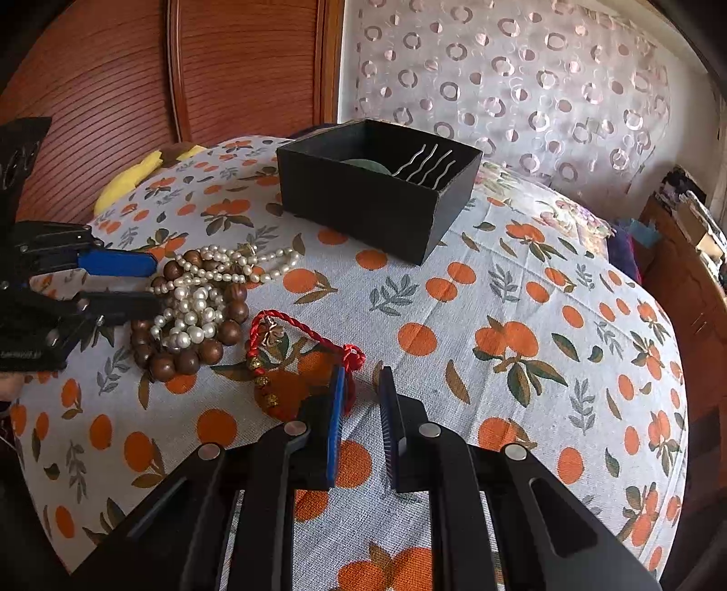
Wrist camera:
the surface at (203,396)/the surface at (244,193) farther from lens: The surface at (244,193).
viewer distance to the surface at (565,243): 226 millimeters.
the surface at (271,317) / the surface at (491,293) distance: 140 millimeters.
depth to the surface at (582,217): 869 millimeters.
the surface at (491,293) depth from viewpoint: 174 millimeters.
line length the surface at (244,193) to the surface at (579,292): 319 millimeters.
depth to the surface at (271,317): 147 millimeters.
